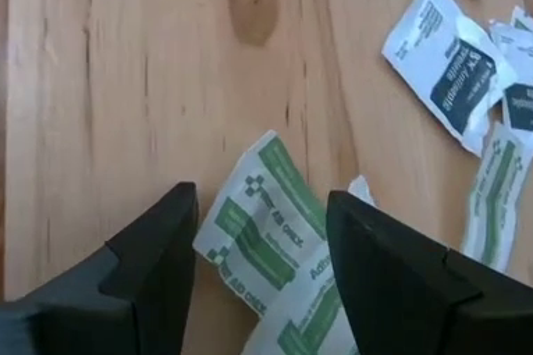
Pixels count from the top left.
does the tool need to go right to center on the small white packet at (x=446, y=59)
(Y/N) Y.
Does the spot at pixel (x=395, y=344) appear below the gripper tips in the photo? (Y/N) Y.
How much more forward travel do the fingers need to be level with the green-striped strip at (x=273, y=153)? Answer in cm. About 2 cm along the axis.
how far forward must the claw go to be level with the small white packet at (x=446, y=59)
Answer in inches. 3 in forward.
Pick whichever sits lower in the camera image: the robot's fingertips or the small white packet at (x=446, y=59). In the camera image, the robot's fingertips appear lower than the small white packet at (x=446, y=59).
